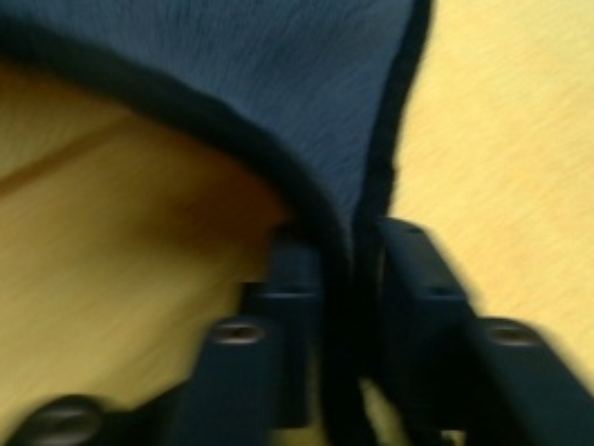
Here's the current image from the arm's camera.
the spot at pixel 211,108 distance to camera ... 10.1 centimeters
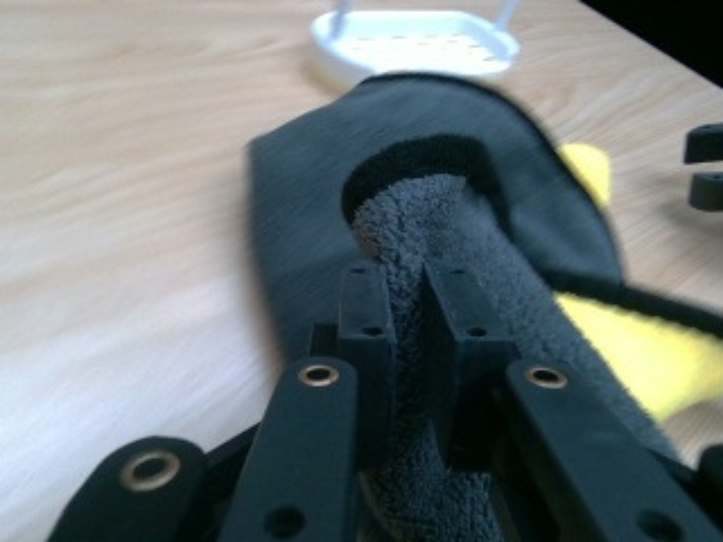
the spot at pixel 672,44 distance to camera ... 59.6 centimeters
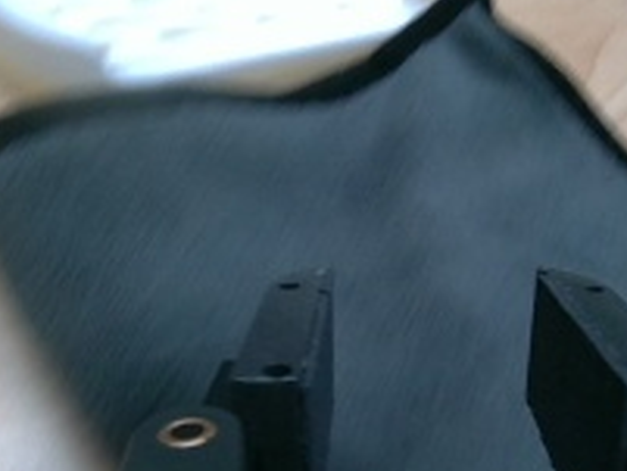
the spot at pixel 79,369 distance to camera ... 12.6 centimeters
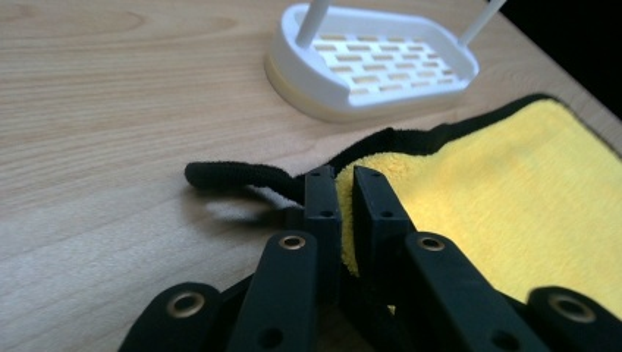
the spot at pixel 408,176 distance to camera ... 15.4 centimeters
